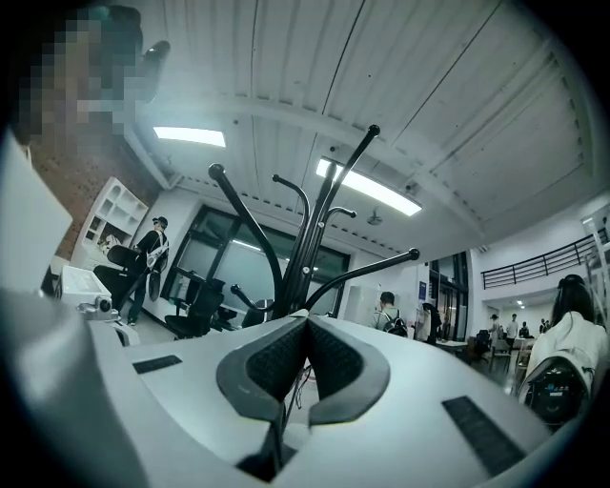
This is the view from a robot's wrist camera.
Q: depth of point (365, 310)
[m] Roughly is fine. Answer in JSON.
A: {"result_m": 2.23}
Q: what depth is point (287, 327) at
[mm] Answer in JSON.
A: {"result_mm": 91}
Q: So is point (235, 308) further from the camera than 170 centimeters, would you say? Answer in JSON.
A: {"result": true}
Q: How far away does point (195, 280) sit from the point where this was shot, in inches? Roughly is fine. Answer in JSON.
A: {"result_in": 96}
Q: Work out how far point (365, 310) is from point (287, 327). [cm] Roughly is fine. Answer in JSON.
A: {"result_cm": 259}
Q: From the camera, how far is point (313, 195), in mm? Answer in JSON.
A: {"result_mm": 2248}
